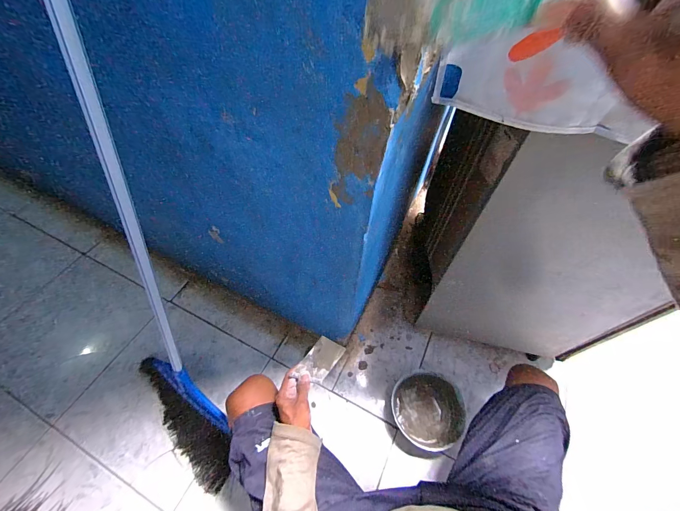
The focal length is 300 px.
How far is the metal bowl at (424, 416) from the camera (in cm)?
81.3
